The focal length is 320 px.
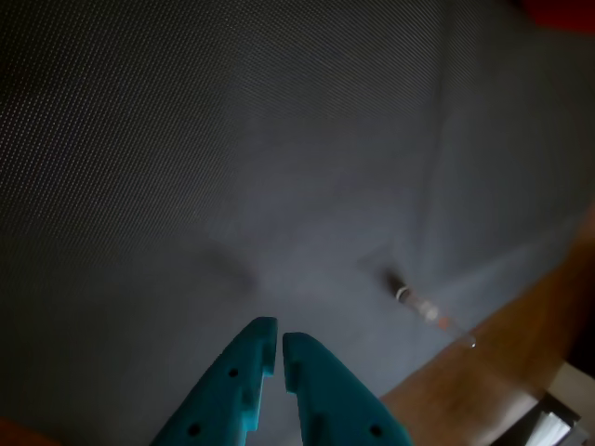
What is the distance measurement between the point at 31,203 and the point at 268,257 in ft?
0.314

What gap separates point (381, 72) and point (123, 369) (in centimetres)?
17.9

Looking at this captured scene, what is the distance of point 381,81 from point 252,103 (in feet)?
0.188

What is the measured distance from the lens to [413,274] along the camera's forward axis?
0.672 feet

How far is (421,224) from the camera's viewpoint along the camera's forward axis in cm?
18.6

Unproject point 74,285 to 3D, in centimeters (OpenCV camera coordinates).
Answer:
(-7.9, 1.7, 13.0)

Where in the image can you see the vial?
(424, 308)

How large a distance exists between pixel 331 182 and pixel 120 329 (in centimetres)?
11.8

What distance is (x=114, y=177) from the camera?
0.117 meters

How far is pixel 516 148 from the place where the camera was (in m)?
0.185

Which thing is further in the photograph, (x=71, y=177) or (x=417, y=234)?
(x=417, y=234)

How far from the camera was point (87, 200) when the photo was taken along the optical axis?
0.118m

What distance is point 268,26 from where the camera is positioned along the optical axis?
0.110 m

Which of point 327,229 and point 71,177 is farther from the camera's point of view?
point 327,229

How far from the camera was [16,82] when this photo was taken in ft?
0.308

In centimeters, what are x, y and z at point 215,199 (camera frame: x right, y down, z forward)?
(-2.4, -1.9, 13.4)

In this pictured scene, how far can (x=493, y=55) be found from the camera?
0.150 metres
